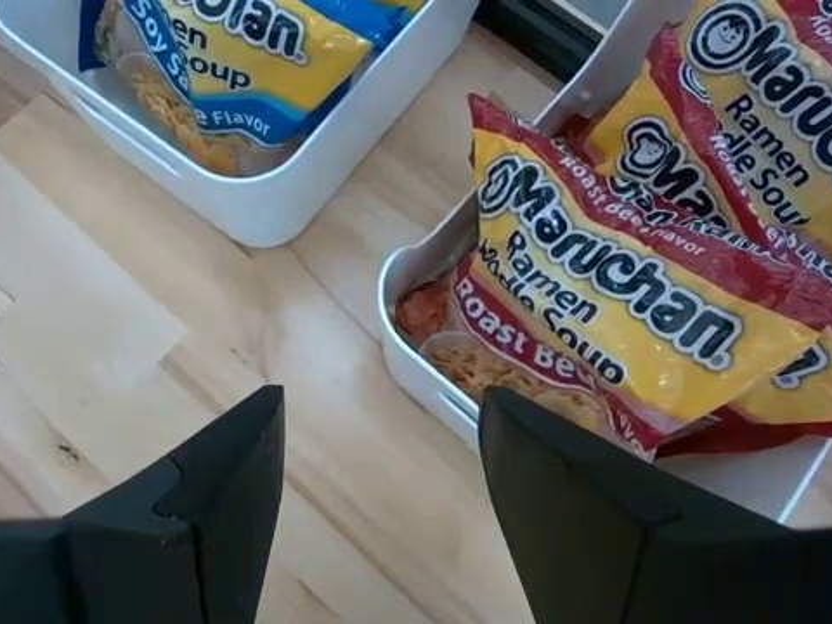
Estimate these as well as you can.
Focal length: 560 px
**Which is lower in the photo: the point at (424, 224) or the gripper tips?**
the gripper tips

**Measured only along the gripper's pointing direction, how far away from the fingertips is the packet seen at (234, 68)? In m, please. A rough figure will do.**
around 0.11m

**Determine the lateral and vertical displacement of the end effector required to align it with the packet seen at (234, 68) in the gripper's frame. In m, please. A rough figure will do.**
left: 0.05m; up: 0.07m

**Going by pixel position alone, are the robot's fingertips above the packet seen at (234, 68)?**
no

